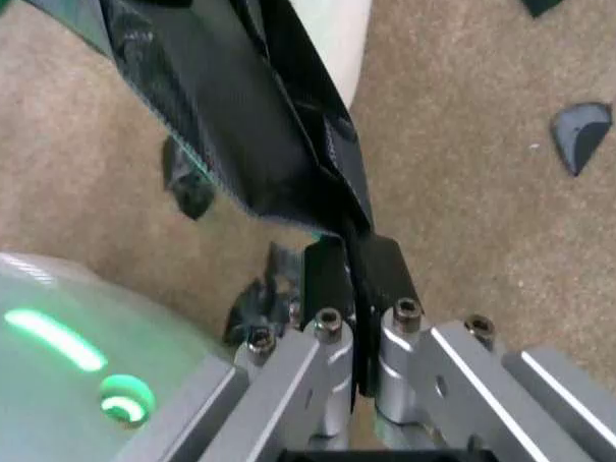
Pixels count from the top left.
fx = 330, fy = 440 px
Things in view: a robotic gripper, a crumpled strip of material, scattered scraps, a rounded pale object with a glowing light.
[request] The point at (538, 207) and the point at (53, 221): which of them is farther from the lens? Tell me briefly.
[reply] The point at (53, 221).
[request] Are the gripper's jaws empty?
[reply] No, they're holding something black.
[request] How far away does the point at (223, 236) sit from the point where this was shot? Tell me briefly.
[reply] Depth: 15 inches.
[request] Quick one: depth of the point near (290, 134)? Tell me briefly.
[reply] 5 inches from the camera.
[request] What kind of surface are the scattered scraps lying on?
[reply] They are lying on a brown, speckled floor that looks like carpet.
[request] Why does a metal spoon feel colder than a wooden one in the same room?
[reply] Metal conducts heat away from your hand faster than wood does.
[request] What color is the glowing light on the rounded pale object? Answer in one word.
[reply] Green
[request] Tell me the distance between the camera and the point at (416, 181). Answer in a sentence.
[reply] It's roughly 14 inches from the lens.
